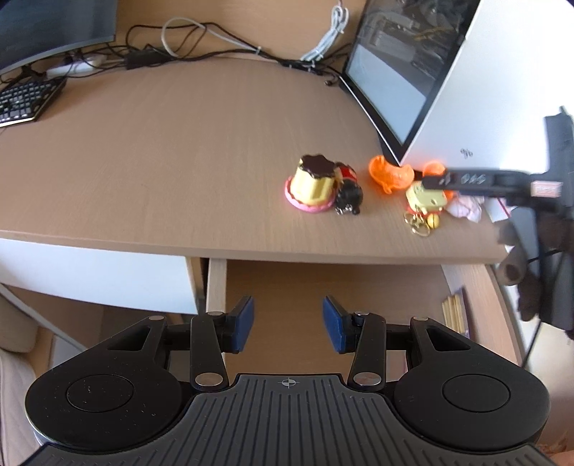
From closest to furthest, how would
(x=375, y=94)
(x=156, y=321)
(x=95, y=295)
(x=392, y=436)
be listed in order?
1. (x=392, y=436)
2. (x=156, y=321)
3. (x=95, y=295)
4. (x=375, y=94)

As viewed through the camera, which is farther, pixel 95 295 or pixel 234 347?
pixel 95 295

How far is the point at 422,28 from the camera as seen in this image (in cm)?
26.1

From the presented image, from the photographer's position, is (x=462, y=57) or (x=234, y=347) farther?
(x=462, y=57)

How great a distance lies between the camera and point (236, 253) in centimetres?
24.4

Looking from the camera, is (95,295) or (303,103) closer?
(95,295)

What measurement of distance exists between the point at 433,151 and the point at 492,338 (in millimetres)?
312

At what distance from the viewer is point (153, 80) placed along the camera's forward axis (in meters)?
0.430

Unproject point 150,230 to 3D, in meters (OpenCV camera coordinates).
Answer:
(-0.130, -0.005, 0.233)

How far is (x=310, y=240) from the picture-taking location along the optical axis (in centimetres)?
26.6

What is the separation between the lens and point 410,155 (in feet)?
1.089

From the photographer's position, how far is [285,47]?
21.77 inches

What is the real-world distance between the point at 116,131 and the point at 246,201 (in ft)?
0.796

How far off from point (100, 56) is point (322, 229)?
0.735m

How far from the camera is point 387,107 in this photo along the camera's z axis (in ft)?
1.250

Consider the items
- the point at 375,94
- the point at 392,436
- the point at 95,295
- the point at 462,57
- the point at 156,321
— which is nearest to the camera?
the point at 392,436

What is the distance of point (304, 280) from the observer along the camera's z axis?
0.359 metres

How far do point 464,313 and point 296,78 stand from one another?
1.950ft

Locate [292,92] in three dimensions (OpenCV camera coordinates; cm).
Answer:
(1.4, -28.8, 47.9)

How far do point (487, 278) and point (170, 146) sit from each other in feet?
1.682

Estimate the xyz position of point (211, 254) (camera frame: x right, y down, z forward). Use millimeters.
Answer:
(-69, 17, 240)

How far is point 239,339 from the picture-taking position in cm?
9.8

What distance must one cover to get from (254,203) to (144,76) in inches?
17.41
